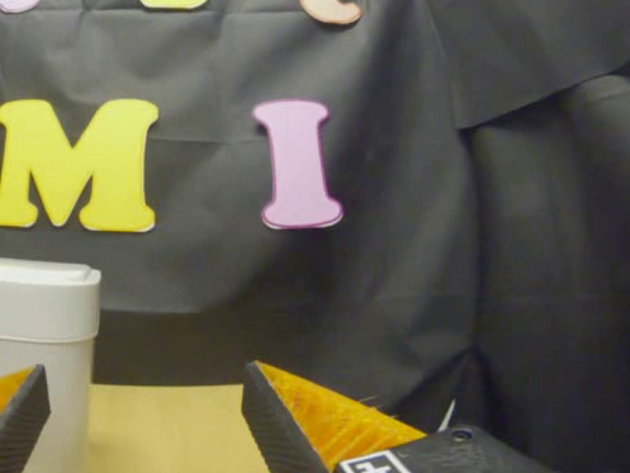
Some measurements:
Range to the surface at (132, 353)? Around 69.1 centimetres.
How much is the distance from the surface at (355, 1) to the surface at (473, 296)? It comes to 84.1 centimetres.
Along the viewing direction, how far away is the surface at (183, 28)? Maybe 78.8 centimetres.
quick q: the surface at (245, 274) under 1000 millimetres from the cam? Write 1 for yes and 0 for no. 1
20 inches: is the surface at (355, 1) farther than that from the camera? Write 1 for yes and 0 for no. 1
